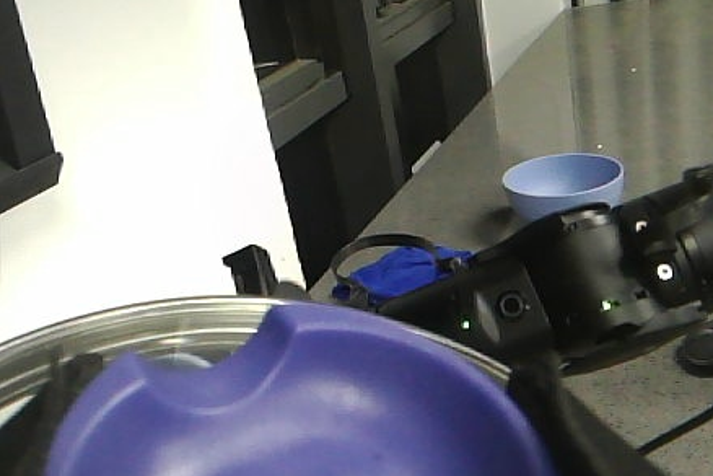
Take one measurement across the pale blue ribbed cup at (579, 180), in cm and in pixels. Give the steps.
Physical size ≈ 14.5 cm
Edges: (507, 193), (624, 172)
Size in the image = √((624 − 507)² + (193 − 172)²) = 119 px
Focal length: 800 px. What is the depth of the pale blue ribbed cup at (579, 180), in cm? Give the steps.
Distance from the camera = focal length × physical size ÷ size in the image = 800 × 14.5 ÷ 119 = 97.5 cm
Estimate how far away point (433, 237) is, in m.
1.093
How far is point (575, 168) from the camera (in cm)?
106.0
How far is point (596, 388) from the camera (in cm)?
72.8
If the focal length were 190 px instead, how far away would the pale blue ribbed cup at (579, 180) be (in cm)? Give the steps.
Distance from the camera = focal length × physical size ÷ size in the image = 190 × 14.5 ÷ 119 = 23.2 cm
